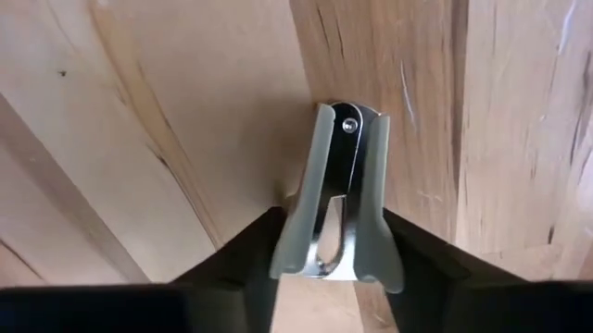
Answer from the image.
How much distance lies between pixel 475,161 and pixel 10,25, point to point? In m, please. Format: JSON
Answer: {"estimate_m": 0.146}
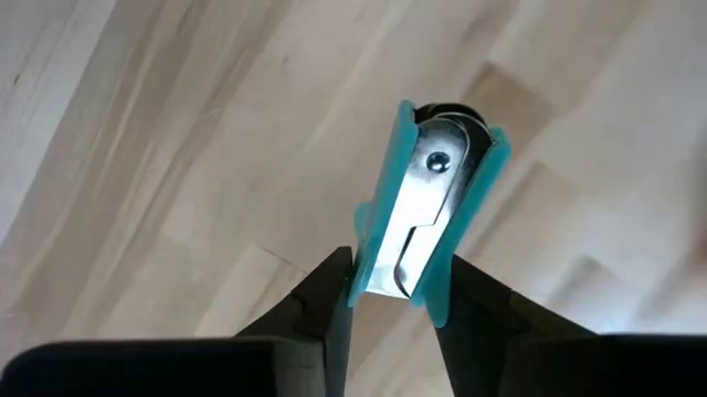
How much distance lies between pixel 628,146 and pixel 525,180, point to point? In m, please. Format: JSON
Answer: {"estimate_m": 0.048}
